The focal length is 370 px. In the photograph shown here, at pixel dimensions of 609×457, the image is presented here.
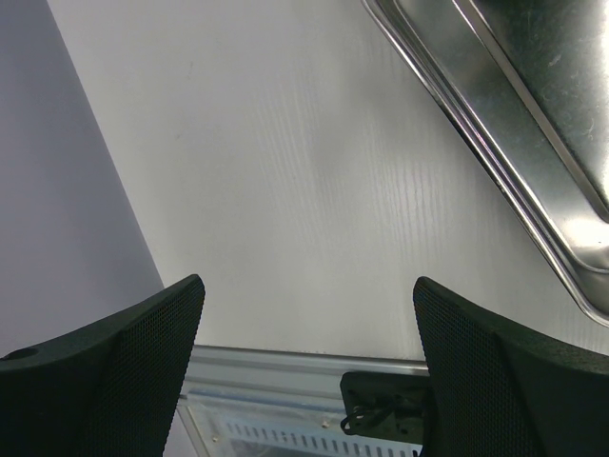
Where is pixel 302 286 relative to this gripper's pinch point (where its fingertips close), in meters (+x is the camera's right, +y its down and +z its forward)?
(-0.006, 0.023, 0.148)

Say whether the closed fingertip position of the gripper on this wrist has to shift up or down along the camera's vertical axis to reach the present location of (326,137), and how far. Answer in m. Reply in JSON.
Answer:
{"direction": "up", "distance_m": 0.080}

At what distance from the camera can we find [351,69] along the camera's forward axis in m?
0.21

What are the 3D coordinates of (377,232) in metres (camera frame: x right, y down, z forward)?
(0.046, 0.001, 0.256)

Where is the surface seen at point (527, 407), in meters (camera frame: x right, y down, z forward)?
(0.042, 0.034, 0.071)

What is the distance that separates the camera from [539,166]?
206 mm

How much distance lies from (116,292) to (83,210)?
0.09m

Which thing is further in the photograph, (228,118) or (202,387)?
(202,387)

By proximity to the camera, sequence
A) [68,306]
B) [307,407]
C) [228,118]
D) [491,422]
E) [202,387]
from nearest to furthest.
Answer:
[491,422], [228,118], [68,306], [307,407], [202,387]

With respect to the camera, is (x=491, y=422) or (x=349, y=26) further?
(x=349, y=26)

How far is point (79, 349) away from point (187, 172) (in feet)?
0.74

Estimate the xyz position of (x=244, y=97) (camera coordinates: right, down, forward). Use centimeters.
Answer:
(-4.4, -8.8, 24.4)

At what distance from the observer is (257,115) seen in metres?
0.25

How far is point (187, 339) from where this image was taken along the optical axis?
0.13 meters

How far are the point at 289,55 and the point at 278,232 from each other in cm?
12.3

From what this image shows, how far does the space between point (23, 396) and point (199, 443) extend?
460 mm

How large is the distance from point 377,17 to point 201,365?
1.141 ft

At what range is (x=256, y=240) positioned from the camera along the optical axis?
11.51 inches

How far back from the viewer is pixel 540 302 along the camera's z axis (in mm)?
241

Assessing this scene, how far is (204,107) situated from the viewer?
0.839ft

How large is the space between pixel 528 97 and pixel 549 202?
62 millimetres

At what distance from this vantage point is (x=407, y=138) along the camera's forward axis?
22.3 cm

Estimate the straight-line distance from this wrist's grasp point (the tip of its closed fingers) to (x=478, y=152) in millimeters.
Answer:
102

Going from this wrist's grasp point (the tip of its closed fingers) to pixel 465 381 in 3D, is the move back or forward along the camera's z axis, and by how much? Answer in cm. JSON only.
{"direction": "back", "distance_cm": 5.0}

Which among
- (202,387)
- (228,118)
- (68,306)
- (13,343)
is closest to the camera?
(228,118)

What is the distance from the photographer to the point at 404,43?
0.532ft

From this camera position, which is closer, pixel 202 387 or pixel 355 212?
pixel 355 212
